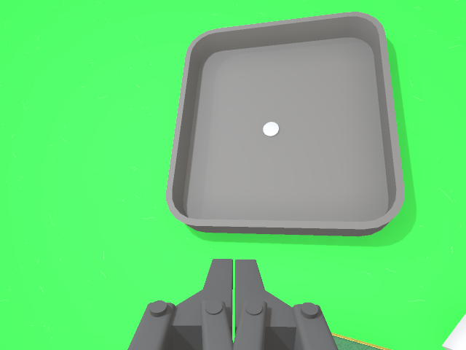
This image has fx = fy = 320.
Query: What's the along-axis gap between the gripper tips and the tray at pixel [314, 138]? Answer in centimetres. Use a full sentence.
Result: Projected onto the approach axis, the distance from the fingertips to the tray at pixel [314, 138] comes to 24.9 centimetres.
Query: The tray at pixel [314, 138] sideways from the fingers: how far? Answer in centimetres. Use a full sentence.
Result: Compared with the fingertips, the tray at pixel [314, 138] sits off to the side by 8.6 centimetres to the right.
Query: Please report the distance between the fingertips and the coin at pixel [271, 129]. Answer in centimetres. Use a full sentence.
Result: The coin at pixel [271, 129] is located 26.9 centimetres from the end effector's fingertips.
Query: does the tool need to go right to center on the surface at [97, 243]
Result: No.
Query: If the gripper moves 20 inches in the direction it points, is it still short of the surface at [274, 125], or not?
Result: No.
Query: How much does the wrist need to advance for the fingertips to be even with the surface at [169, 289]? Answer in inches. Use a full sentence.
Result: Along where the gripper points, the separation between its tips and the surface at [169, 289] is 6.7 inches.
